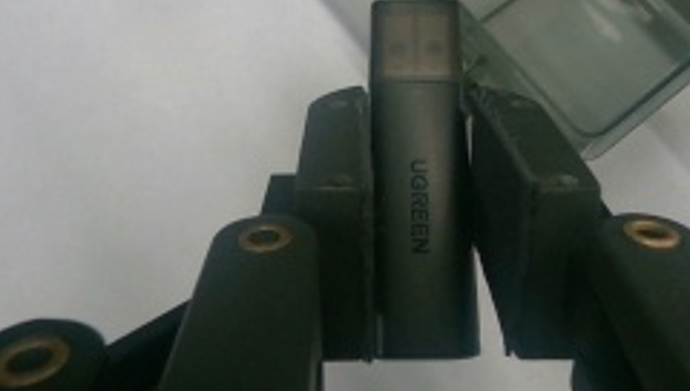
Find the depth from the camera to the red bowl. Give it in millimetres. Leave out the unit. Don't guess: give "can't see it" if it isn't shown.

can't see it

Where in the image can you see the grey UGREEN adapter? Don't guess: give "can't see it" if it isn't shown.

<424, 199>

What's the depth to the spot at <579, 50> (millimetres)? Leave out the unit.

167

